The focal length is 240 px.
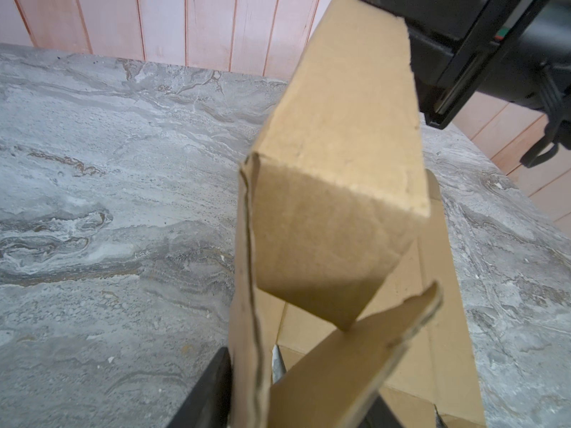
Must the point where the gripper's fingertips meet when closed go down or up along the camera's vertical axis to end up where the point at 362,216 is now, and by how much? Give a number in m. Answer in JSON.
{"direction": "up", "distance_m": 0.053}

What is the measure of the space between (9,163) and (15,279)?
0.398ft

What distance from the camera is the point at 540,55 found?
15.1 centimetres

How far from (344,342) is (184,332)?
16.2cm

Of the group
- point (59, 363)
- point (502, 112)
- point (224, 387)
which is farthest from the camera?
point (502, 112)

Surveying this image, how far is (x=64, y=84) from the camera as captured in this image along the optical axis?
0.311m

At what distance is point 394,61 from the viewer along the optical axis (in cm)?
10.8

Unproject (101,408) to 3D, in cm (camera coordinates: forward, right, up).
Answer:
(15.4, -12.3, -12.2)

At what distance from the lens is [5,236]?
193mm

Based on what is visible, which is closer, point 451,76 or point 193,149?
point 451,76

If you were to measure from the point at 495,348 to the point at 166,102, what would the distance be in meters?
0.520

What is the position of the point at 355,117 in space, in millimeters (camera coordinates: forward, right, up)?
(72, 20, 26)

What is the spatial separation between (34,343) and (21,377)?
2.0cm

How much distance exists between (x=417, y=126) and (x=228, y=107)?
0.365m

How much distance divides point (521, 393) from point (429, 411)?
0.154 metres

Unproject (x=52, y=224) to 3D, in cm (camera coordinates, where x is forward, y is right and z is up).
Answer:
(21.0, -20.8, -0.9)

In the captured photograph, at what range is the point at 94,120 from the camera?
0.291 meters

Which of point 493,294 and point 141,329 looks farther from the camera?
point 493,294

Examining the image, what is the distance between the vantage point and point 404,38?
0.133 meters

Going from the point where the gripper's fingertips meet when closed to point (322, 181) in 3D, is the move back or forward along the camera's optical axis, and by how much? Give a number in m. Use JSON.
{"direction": "back", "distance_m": 0.039}

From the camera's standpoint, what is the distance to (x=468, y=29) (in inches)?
5.71

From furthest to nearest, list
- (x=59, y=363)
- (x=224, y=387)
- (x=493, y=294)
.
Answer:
(x=493, y=294)
(x=59, y=363)
(x=224, y=387)

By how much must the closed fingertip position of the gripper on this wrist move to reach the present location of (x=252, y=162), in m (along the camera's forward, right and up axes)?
(-0.037, -0.005, 0.064)

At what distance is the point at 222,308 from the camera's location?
21.3 cm

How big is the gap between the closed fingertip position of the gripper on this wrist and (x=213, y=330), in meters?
0.129

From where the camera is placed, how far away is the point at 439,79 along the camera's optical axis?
0.165 m

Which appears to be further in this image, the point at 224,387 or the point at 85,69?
the point at 85,69
